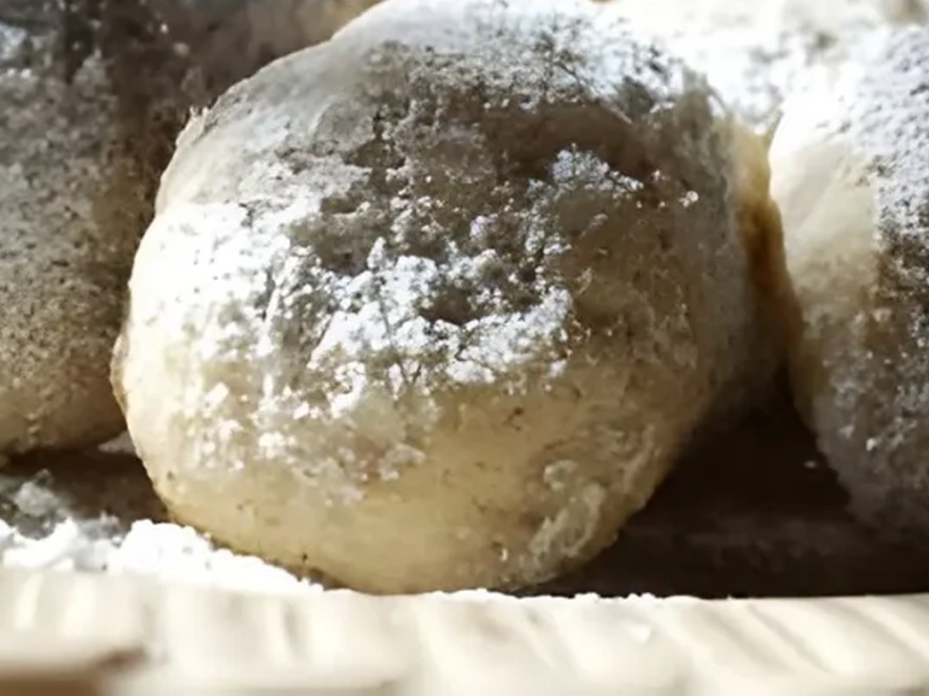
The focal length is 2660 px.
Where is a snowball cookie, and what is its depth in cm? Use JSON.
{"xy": [439, 292], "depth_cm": 13.1}
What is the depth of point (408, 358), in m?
0.129
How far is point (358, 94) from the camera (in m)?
0.138
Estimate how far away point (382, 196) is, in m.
0.134
